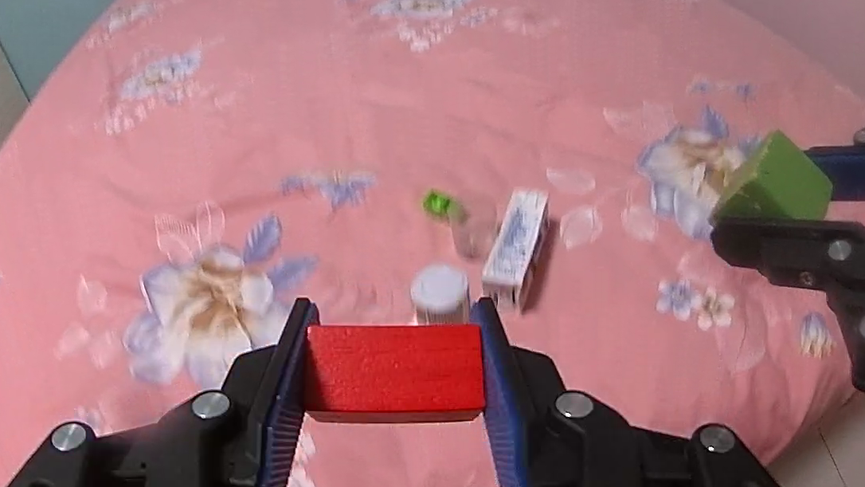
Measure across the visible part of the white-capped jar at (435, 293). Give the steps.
Real span ≈ 4.8 cm
Endpoints: (410, 294), (468, 293)
Span in pixels = √((468 - 410)² + (294 - 293)²) = 58 px
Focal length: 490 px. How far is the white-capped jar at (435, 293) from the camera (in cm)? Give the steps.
Distance = focal length · real span / span in pixels = 490 · 4.8 / 58 = 40.6 cm
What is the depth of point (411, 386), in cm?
9.9
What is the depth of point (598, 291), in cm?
43.3
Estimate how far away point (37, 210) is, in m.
0.684
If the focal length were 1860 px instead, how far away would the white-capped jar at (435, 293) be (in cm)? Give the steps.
Distance = focal length · real span / span in pixels = 1860 · 4.8 / 58 = 153.9 cm
